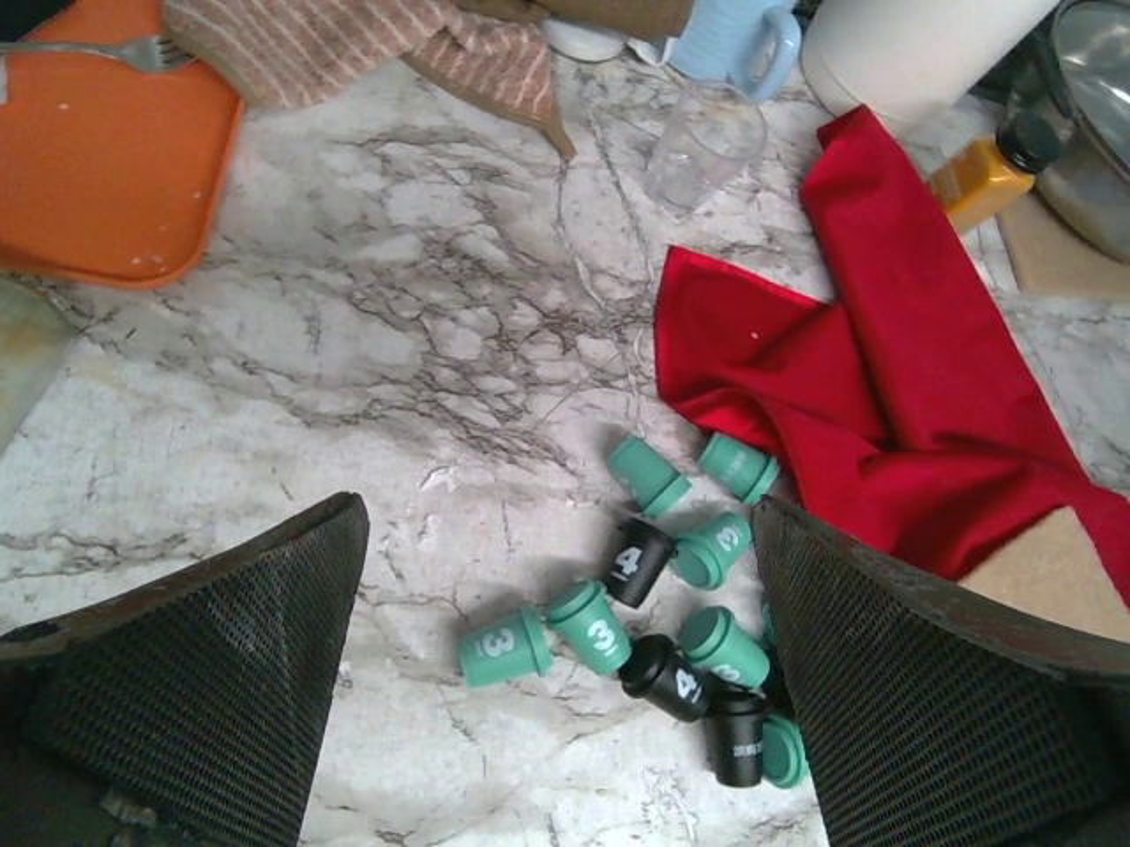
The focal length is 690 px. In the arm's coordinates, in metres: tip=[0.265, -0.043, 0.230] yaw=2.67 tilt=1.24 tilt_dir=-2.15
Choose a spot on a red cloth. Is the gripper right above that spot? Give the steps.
Red cloth: at (896, 397)
Going straight down, the gripper lands at: (424, 603)
Offset right in the picture: about 0.296 m
Offset up in the picture: about 0.137 m
Picture right, in the arm's axes = (cos(yaw), sin(yaw)) = (cos(2.67), sin(2.67)) = (-0.891, 0.454)
Picture up, in the arm's axes = (-sin(yaw), cos(yaw)) = (-0.454, -0.891)
Move = offset right * picture right + offset up * picture up = 0.296 * (-0.891, 0.454) + 0.137 * (-0.454, -0.891) = (-0.326, 0.012) m
New position = tip + move = (0.265, -0.043) + (-0.326, 0.012) = (-0.061, -0.031) m
Length of the move = sqrt((-0.326)^2 + 0.012^2) = 0.326 m
Lined up (within 0.02 m)? 0.326 >= 0.02, so no
